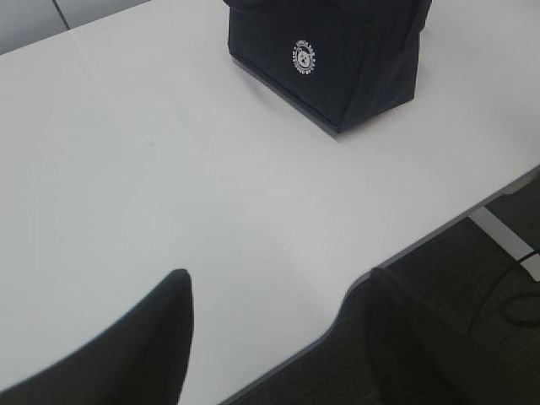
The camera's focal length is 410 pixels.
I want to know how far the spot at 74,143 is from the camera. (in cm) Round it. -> 46 cm
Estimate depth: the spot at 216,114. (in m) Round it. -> 0.48 m
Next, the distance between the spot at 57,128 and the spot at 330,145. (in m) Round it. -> 0.31 m
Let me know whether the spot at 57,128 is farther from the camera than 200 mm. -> yes
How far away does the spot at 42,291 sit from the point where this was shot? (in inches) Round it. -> 14 in
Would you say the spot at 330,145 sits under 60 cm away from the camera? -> yes
